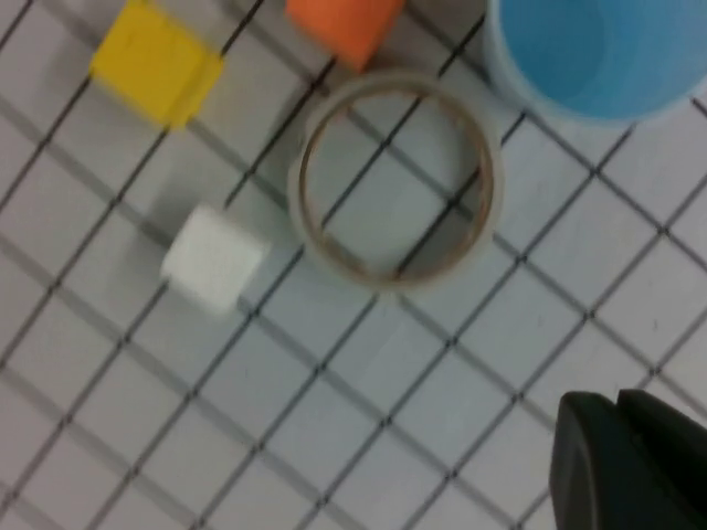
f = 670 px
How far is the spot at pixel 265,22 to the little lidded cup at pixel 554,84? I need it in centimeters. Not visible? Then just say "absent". absent
What distance is the cup at pixel 591,50 from the camera at? I need it in centimeters. Not visible? Then just say "absent". ~29.3 cm
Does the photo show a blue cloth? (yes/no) No
